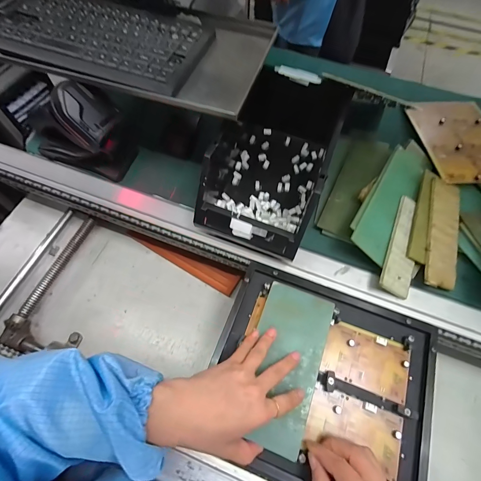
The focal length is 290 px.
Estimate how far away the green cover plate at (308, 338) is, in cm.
36.1
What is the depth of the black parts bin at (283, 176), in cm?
45.4
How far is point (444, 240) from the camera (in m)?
0.427
